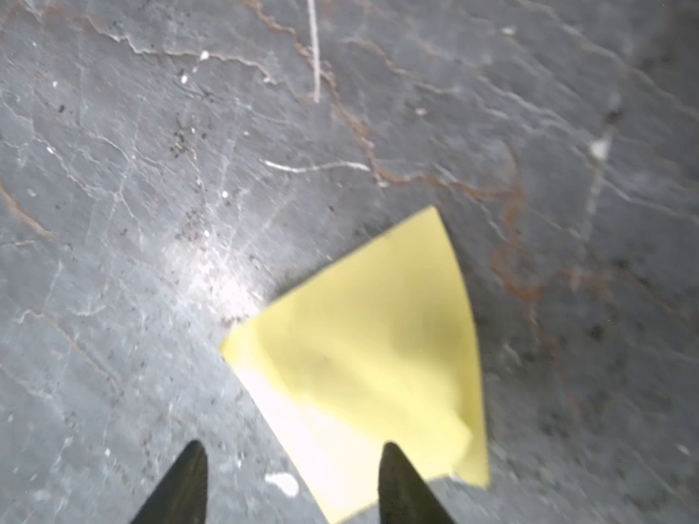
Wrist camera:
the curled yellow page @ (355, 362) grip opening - 7.4 cm
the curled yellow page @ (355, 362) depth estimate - 11.9 cm
